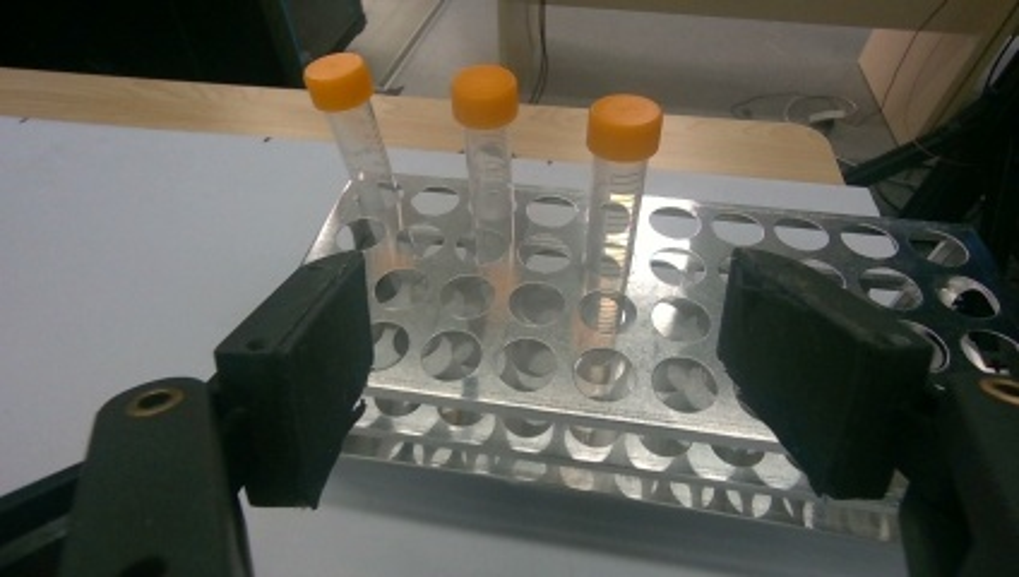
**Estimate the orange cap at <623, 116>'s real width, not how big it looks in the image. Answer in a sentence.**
From the image, the width of the orange cap at <623, 116> is estimated at 2.0cm.

